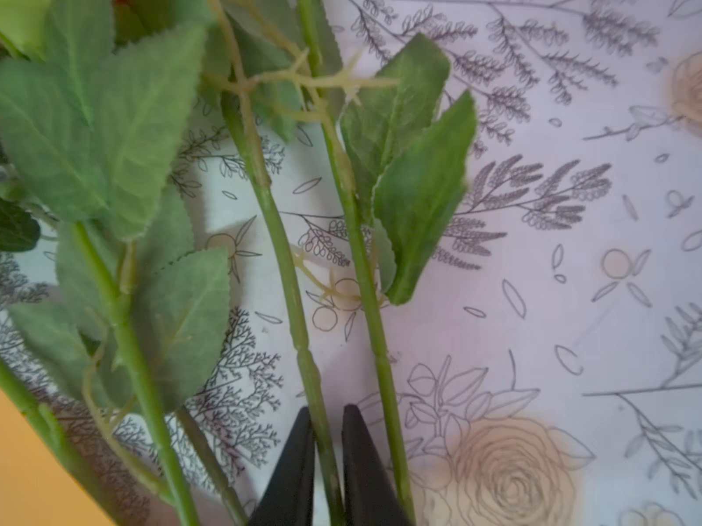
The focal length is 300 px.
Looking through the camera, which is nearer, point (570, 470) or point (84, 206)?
point (84, 206)

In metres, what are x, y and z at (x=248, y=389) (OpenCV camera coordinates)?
(-0.036, 0.041, 0.101)

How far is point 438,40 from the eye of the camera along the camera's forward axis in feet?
0.356

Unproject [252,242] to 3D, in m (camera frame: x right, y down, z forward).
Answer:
(-0.036, -0.007, 0.103)

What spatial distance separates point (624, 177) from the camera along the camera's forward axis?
107mm

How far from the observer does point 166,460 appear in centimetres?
8.6

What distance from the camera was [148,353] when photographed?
0.090 metres

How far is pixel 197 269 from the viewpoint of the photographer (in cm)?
9.1

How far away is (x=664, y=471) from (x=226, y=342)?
0.478 ft

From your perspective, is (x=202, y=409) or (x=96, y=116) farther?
(x=202, y=409)

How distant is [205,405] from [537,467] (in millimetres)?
111

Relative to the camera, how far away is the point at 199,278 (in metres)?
0.091

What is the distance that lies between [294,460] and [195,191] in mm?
88

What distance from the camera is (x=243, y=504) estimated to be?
0.323ft

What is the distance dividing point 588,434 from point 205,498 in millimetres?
128

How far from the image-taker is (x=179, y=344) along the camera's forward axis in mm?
92

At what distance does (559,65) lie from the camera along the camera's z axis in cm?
10.9

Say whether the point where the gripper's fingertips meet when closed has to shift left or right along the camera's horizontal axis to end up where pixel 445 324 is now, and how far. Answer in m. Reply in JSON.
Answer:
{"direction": "right", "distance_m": 0.040}

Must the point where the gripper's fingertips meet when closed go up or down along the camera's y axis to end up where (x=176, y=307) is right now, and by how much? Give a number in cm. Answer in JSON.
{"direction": "up", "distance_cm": 3.5}

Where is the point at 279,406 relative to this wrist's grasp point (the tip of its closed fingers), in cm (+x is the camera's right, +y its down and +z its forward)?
(-1.6, -0.3, 0.6)

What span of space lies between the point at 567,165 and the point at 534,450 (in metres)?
0.089

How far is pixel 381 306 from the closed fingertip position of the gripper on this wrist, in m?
0.040

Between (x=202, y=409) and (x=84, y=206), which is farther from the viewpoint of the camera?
(x=202, y=409)

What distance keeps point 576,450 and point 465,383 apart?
0.039 m

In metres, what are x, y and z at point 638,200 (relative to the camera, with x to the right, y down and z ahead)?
(0.095, -0.020, 0.107)
